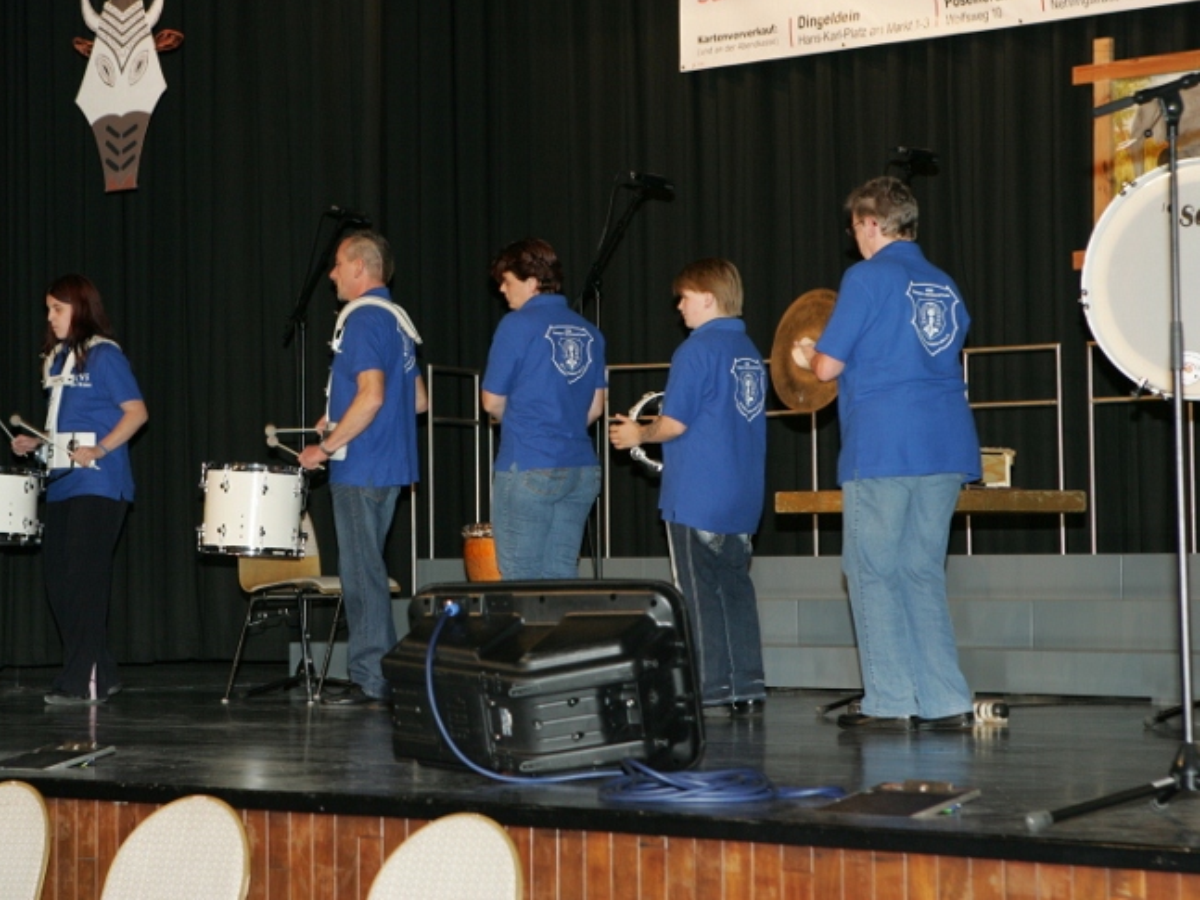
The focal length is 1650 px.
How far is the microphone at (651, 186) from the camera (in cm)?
708.2
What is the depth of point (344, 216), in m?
6.988
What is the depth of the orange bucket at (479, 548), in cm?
716.8
